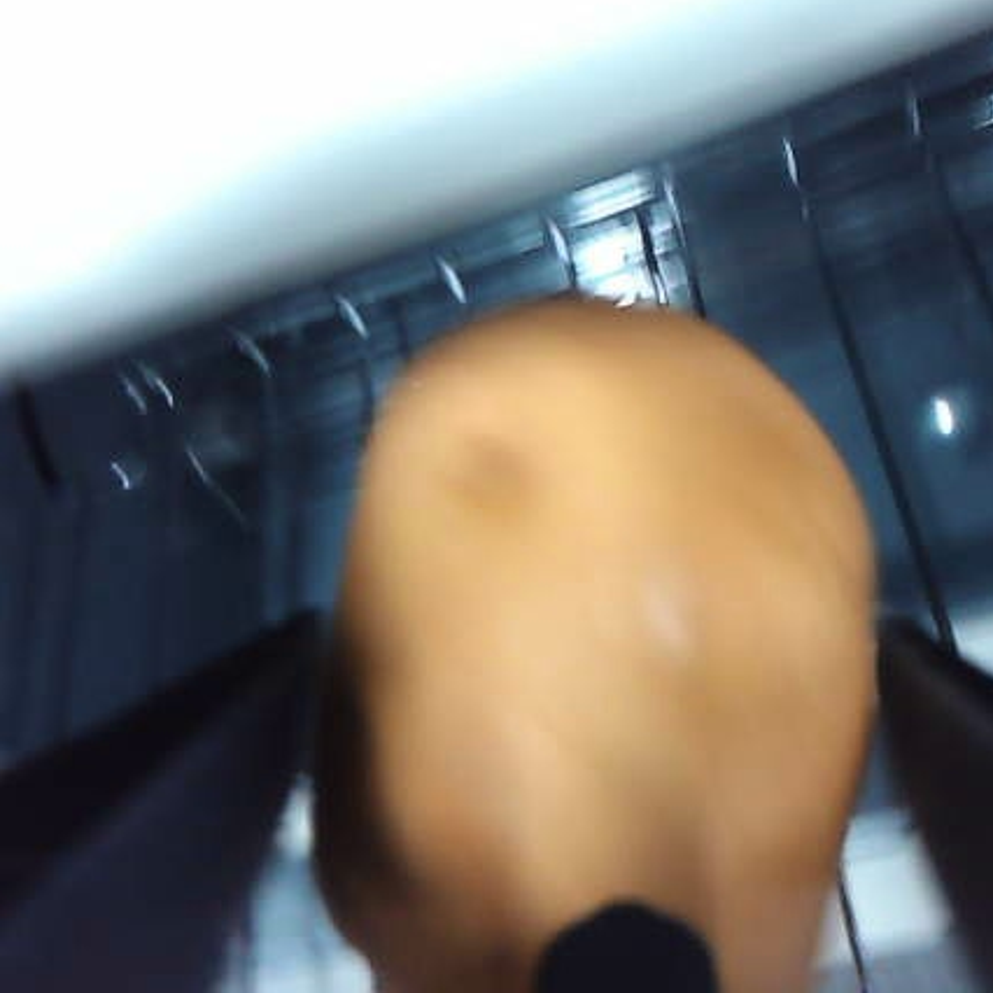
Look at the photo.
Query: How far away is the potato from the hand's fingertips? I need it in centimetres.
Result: About 4.1 centimetres straight-line.
